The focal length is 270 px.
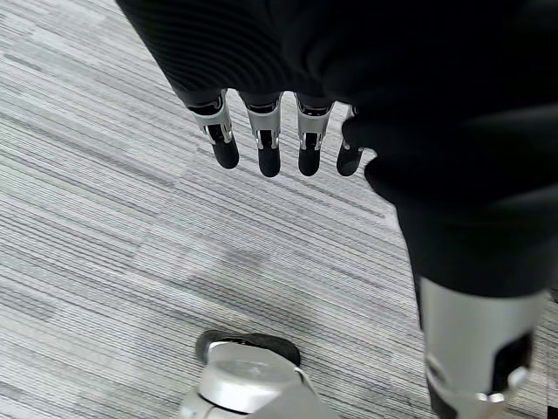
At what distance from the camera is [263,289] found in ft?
1.712

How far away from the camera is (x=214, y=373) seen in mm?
286

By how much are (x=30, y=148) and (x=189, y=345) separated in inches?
18.46

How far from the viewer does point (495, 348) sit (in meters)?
0.067

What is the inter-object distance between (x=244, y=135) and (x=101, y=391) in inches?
20.83

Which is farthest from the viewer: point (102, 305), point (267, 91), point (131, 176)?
point (131, 176)

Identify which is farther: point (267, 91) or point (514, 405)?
point (514, 405)

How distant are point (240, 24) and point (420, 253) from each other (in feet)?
0.234

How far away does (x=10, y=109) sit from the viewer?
1.703 feet

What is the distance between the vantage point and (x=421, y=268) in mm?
70

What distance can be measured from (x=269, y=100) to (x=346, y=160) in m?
0.072

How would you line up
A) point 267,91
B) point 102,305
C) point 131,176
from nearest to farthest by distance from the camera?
point 267,91
point 102,305
point 131,176

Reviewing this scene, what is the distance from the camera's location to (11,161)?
497mm

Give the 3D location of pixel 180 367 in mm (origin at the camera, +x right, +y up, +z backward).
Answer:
(-176, -240, -464)

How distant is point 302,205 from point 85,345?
45.4cm

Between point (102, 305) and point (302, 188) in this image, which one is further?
point (302, 188)

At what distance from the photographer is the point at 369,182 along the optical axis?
0.071 meters

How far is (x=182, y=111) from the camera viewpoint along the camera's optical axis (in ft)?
1.903

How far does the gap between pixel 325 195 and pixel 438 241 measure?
543 mm

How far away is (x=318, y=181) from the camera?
60.5 cm

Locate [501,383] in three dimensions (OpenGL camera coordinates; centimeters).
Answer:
(5.6, -4.1, -7.1)

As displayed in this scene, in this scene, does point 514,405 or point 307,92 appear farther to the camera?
point 514,405

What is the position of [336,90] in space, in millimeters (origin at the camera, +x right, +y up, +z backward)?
(12, 32, -65)
